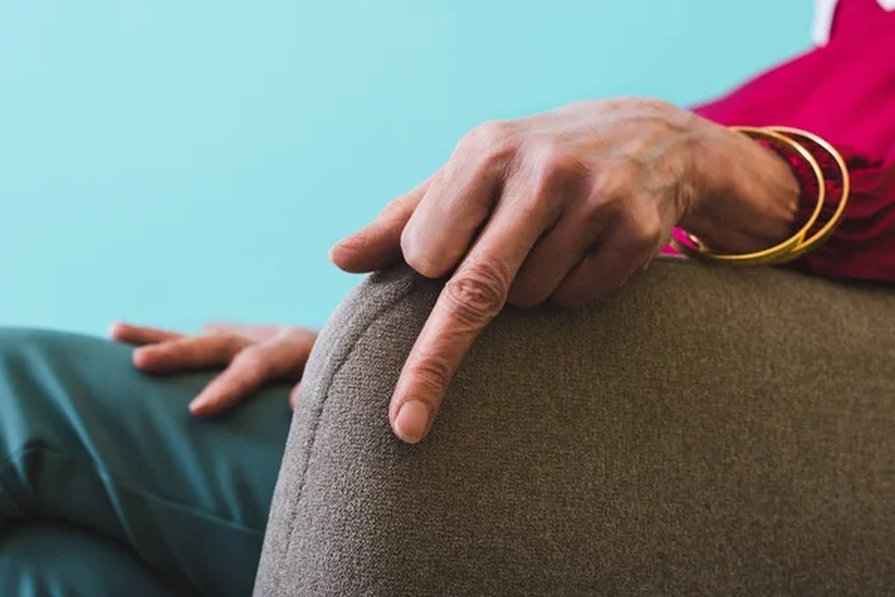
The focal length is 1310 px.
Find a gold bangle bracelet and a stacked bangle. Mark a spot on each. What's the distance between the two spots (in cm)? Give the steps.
Gold bangle bracelet: pixel (779, 248), depth: about 49.8 cm
Stacked bangle: pixel (809, 187), depth: about 52.0 cm
Offset in the image plane: about 3.0 cm
Depth offset = 52.0 - 49.8 = 2.2 cm
Straight-line distance = sqrt(offset in the image plane^2 + depth offset^2) = sqrt(3.0^2 + 2.2^2) = 3.7 cm
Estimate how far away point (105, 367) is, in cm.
56.7
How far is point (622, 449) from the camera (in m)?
0.439
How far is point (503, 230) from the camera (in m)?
0.431
